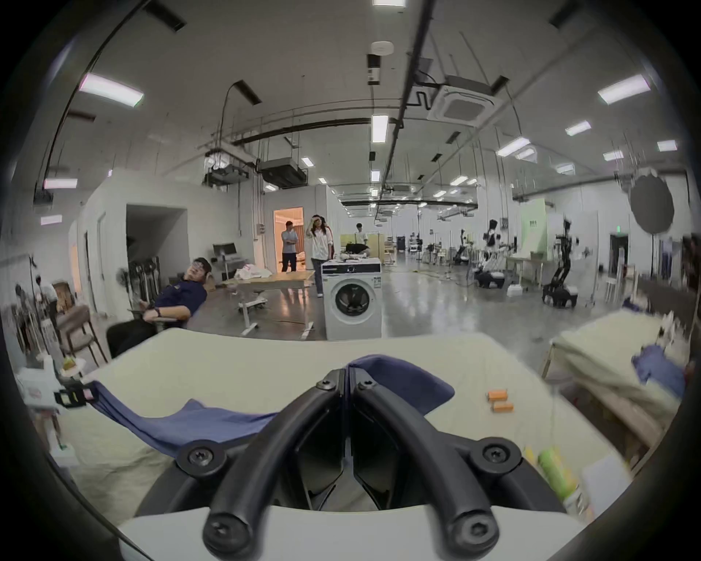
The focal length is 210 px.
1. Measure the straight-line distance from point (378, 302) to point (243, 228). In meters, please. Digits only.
6.093
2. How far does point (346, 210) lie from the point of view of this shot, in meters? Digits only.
8.248
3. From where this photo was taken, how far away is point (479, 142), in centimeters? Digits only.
510.0
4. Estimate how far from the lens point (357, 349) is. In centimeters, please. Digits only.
92.4
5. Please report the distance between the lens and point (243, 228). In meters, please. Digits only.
6.299
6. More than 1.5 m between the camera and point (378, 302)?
Yep.
